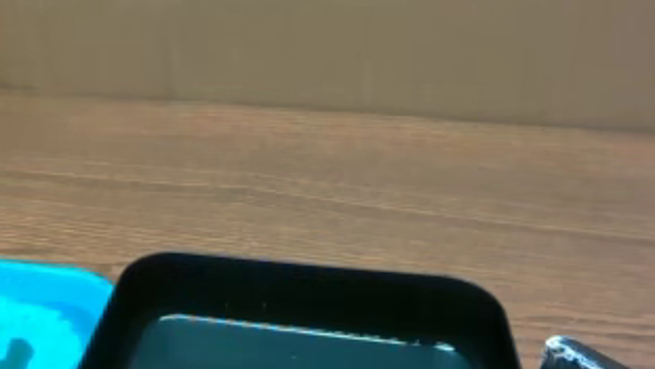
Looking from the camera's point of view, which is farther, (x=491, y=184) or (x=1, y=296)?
(x=491, y=184)

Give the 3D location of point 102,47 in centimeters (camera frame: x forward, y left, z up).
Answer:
(61.8, 21.4, 13.0)

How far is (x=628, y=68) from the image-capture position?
592mm

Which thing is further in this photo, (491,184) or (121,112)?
(121,112)

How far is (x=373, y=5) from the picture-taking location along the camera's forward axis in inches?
22.73

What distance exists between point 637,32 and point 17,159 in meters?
0.502

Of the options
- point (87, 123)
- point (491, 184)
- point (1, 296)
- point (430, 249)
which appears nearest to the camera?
point (1, 296)

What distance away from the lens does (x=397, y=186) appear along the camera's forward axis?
1.720 feet

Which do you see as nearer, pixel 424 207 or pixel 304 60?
pixel 424 207

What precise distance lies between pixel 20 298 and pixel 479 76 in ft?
1.348

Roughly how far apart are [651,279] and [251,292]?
0.240m

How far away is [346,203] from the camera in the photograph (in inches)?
19.62

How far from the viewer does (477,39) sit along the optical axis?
0.587m

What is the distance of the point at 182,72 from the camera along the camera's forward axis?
62.6 centimetres

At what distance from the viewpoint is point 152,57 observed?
2.036 feet

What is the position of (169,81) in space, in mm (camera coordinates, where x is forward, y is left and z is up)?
(632, 150, 98)

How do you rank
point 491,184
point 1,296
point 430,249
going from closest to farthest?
point 1,296, point 430,249, point 491,184

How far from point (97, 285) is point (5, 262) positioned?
65 mm

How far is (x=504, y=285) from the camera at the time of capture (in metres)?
0.430

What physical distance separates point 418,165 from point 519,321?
181 mm

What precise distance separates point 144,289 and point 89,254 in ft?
0.293

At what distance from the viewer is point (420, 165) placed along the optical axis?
0.557 metres

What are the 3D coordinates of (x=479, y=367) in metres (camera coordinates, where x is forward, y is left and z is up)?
(0.353, -0.070, -0.086)
